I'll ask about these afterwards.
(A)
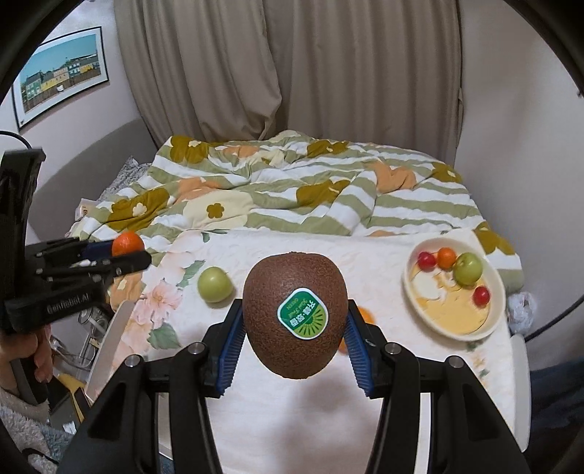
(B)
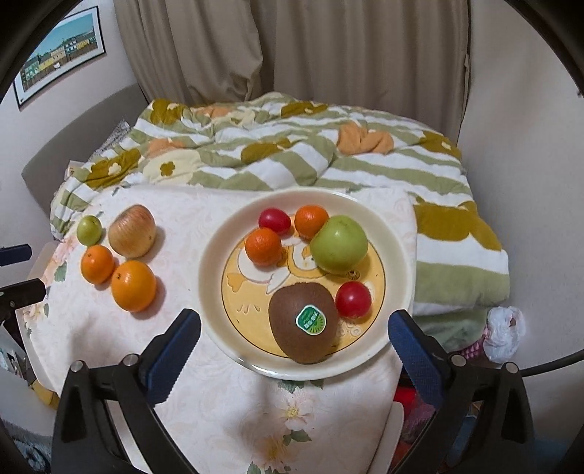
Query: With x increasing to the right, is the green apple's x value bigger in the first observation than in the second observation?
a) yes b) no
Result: a
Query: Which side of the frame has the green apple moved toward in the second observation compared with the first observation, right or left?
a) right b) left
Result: b
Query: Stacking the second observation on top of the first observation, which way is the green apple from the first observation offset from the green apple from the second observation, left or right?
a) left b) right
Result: b
